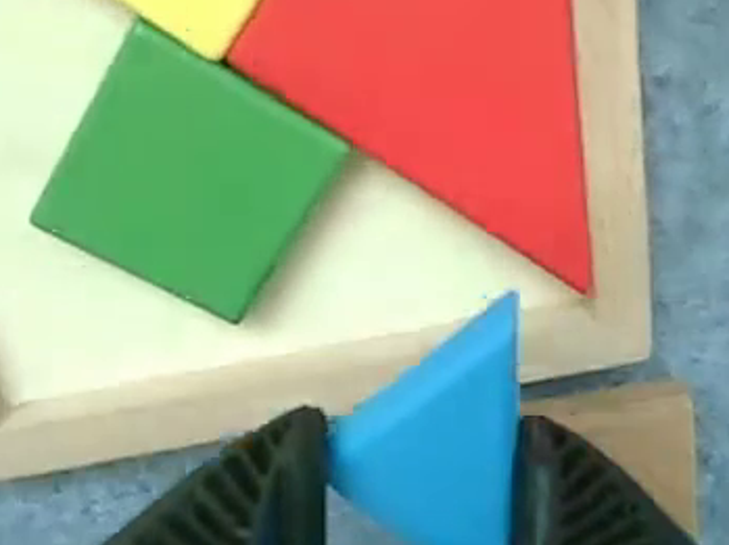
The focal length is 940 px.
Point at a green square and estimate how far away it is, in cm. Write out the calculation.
Position in the image: (191, 174)
Opposite edges: (82, 120), (295, 235)
Size in the image = √((295 - 82)² + (235 - 120)²) = 242 px
Real size ≈ 3.4 cm
Distance from the camera = focal length · real size / size in the image = 940 · 3.4 / 242 = 13.2 cm
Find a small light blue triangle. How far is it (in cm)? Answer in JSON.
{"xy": [439, 431], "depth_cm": 11.9}
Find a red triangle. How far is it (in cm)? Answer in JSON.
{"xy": [448, 15], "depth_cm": 12.9}
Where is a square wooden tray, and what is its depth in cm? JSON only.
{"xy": [613, 76], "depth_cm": 13.5}
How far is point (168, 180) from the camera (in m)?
0.136
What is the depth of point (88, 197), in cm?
13.6
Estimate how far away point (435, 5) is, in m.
0.128
